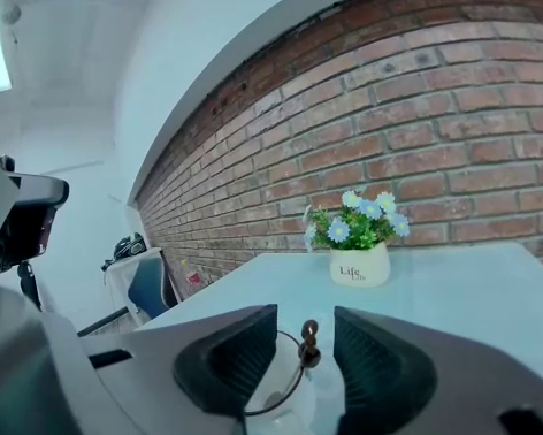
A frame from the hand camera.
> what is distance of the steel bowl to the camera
There isn't a steel bowl in this view.
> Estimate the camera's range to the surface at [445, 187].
About 25.8 cm.
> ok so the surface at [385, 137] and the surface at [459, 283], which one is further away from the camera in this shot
I think the surface at [385, 137].
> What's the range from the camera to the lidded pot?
I don't see the lidded pot anywhere in the frame.
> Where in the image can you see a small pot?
[360, 265]
